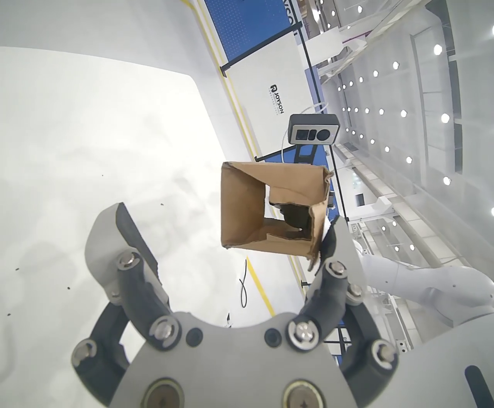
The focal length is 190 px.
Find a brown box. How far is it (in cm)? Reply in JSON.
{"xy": [299, 189], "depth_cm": 14.5}
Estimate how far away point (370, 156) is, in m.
6.26
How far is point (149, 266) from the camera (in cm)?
7.9
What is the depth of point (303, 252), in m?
0.15
